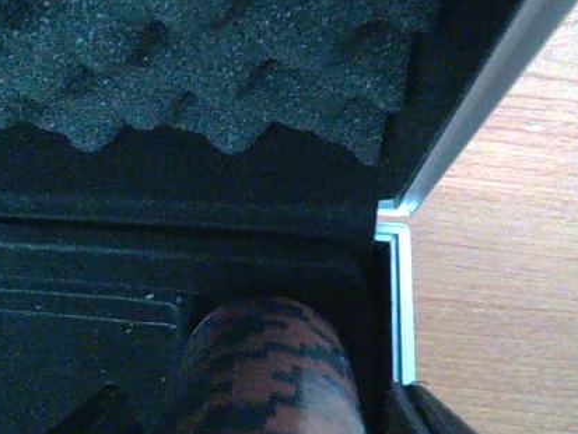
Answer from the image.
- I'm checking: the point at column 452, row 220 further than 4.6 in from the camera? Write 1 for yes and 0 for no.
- 1
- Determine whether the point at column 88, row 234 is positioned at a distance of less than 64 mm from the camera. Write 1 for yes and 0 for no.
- 0
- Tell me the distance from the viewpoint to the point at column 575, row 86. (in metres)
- It's 0.187 m away.
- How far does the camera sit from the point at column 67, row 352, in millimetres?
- Somewhere near 144 mm.
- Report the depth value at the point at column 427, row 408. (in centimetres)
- The camera is 8.9 cm from the point at column 427, row 408.
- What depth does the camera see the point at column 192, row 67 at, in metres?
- It's about 0.097 m away.
